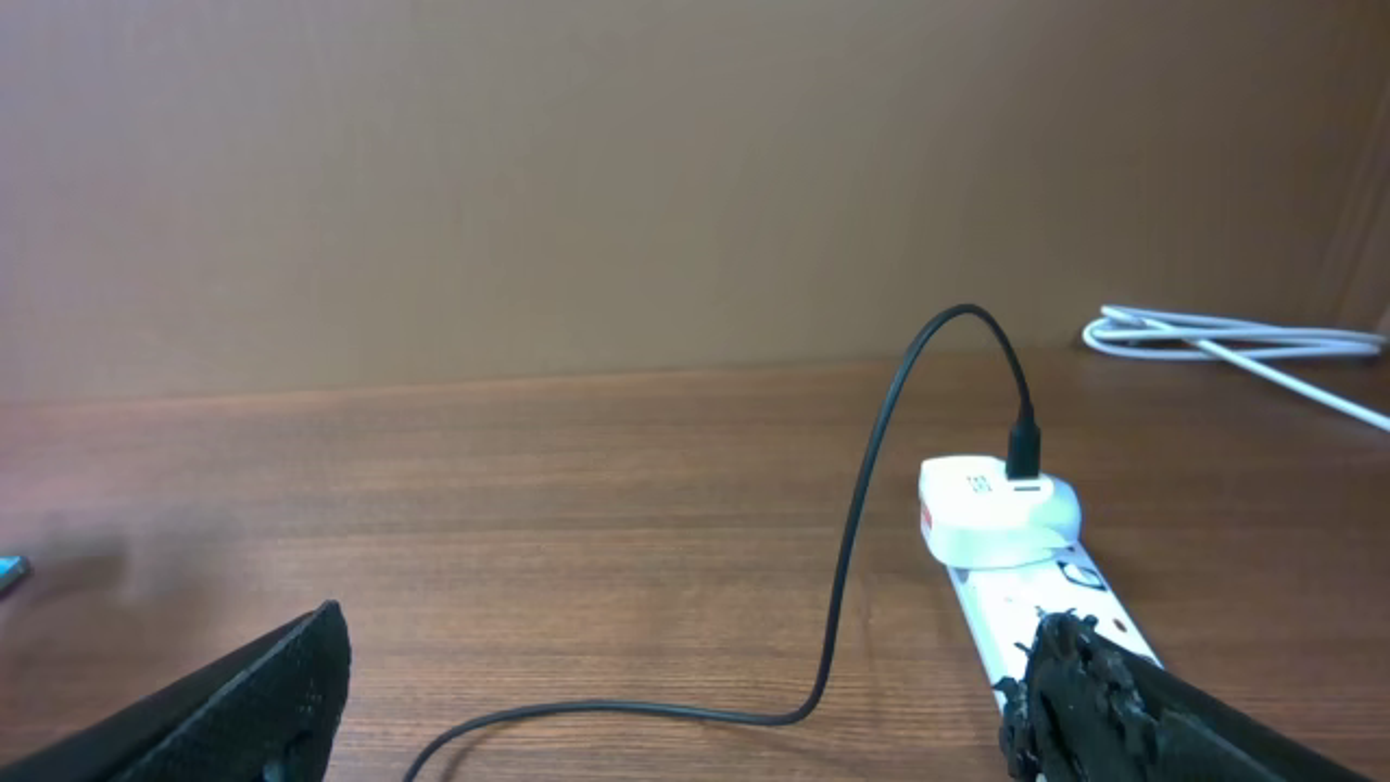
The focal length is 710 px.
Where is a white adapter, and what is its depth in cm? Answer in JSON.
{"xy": [1002, 524], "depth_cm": 32.4}
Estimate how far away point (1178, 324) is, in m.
0.570
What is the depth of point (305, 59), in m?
0.537
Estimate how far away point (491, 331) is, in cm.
63.3
